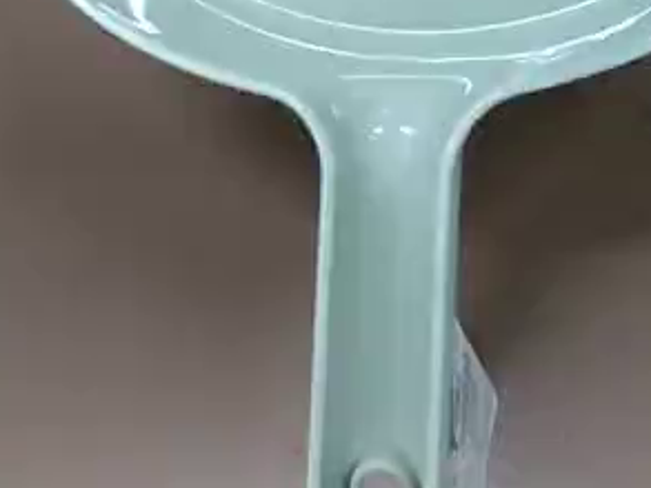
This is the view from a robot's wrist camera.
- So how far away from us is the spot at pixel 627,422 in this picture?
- Somewhere near 251 millimetres.
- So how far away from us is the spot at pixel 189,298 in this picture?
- Somewhere near 277 millimetres.
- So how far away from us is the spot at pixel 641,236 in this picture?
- Somewhere near 238 millimetres.
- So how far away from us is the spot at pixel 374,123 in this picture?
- Somewhere near 185 millimetres.
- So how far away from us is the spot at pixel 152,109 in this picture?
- Somewhere near 265 millimetres.
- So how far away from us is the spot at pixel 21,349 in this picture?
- Somewhere near 298 millimetres.
